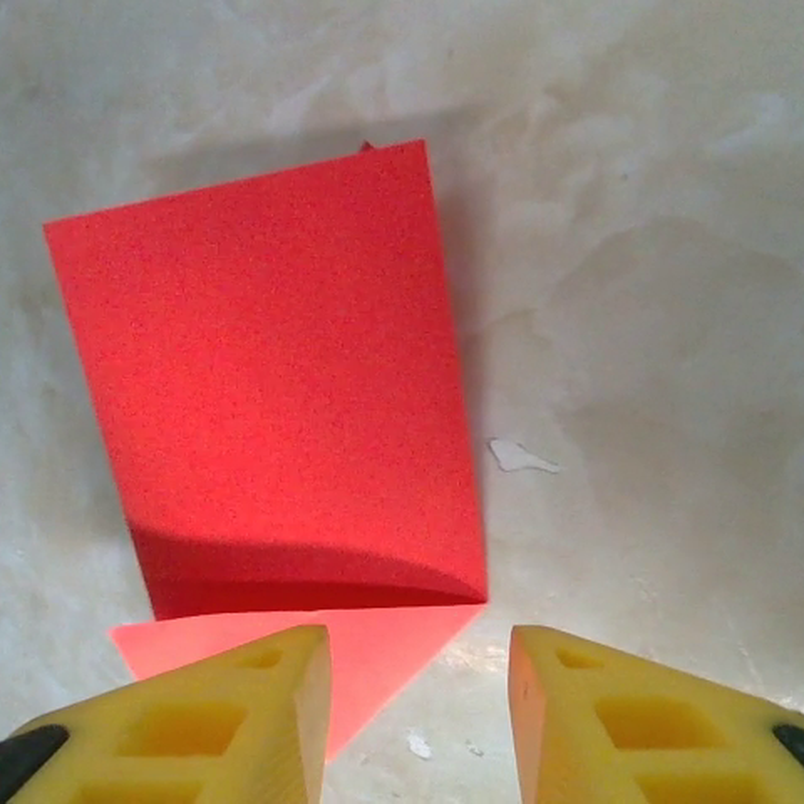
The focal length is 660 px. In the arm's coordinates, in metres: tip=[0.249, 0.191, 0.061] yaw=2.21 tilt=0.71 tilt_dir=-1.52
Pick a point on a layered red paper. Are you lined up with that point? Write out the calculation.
Layered red paper: at (262, 325)
Where the gripper would land if lowered straight down: (567, 564)
Offset right in the image: about -0.063 m
Offset up in the image: about 0.049 m
Image right, in the arm's axes = (cos(yaw), sin(yaw)) = (cos(2.21), sin(2.21)) = (-0.597, 0.803)
Image up, in the arm's axes = (-sin(yaw), cos(yaw)) = (-0.803, -0.597)
Move = offset right * image right + offset up * image up = -0.063 * (-0.597, 0.803) + 0.049 * (-0.803, -0.597) = (-0.002, -0.080) m
New position = tip + move = (0.249, 0.191) + (-0.002, -0.080) = (0.247, 0.111) m
Length of the move = sqrt((-0.002)^2 + (-0.080)^2) = 0.080 m
Lined up (within 0.02 m)? 0.080 >= 0.02, so no
